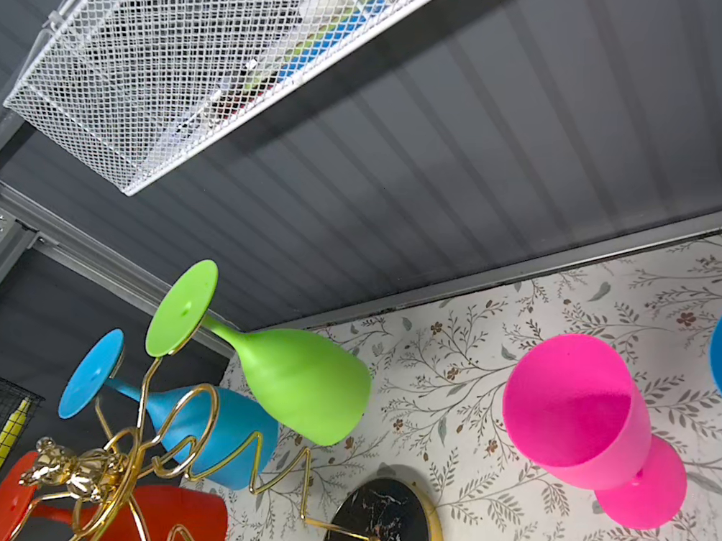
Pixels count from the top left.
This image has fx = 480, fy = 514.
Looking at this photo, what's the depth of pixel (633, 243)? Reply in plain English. Depth: 0.493 m.
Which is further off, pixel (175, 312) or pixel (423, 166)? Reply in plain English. It would be pixel (423, 166).
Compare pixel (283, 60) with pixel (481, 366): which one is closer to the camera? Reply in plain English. Going with pixel (283, 60).
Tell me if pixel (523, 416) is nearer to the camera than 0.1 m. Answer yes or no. no
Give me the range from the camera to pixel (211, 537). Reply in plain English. About 0.461 m from the camera.
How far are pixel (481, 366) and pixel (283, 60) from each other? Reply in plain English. ~0.366 m
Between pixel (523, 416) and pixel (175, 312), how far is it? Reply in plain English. It comes to 0.265 m.
